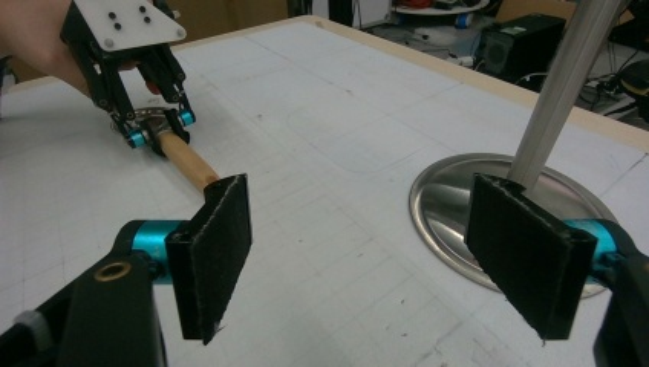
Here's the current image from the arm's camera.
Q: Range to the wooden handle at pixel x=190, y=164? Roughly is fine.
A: 0.29 m.
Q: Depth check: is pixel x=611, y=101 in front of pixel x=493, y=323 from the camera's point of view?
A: No.
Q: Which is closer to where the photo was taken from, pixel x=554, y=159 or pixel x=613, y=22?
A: Pixel x=613, y=22.
